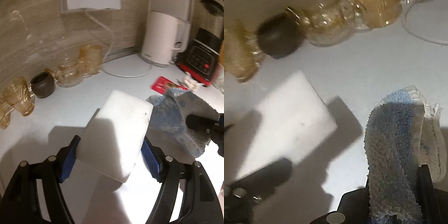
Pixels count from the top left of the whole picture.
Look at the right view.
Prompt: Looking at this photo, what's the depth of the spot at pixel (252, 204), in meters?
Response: I'd estimate 0.131 meters.

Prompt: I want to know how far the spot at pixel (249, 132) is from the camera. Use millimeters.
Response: It's roughly 187 millimeters from the lens.

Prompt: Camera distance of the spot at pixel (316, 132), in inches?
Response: It's 7.0 inches away.

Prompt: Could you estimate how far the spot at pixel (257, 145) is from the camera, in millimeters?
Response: The camera is 178 millimeters from the spot at pixel (257, 145).

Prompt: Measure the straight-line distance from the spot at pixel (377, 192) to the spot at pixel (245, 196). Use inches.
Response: About 3.1 inches, straight-line.

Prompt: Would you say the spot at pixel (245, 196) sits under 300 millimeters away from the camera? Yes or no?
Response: yes

